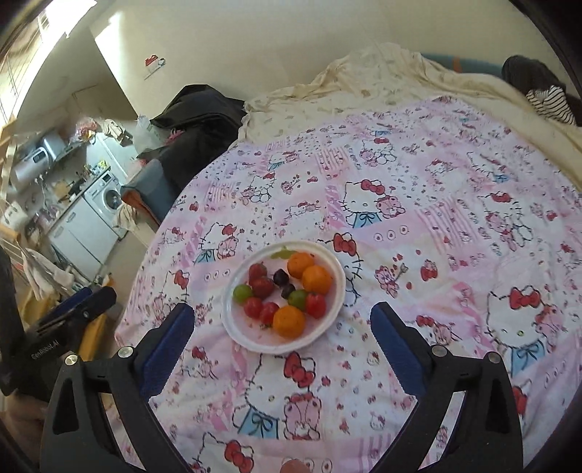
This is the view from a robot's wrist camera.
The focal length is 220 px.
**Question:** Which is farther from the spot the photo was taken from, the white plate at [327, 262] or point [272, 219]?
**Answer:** Point [272, 219]

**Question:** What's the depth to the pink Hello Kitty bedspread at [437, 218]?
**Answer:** 11.5 inches

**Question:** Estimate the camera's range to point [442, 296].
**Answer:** 8.9 inches

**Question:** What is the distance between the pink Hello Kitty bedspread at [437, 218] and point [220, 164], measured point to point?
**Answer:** 26.0 inches

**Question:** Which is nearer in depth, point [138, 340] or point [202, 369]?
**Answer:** Point [202, 369]

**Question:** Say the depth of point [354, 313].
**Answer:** 10.5 inches

